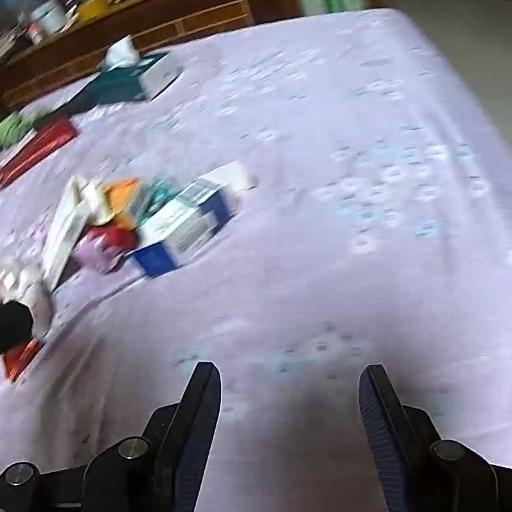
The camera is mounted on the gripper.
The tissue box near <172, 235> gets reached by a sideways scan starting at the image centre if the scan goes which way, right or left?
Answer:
Left.
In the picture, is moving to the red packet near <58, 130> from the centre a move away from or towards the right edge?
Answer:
Away from.
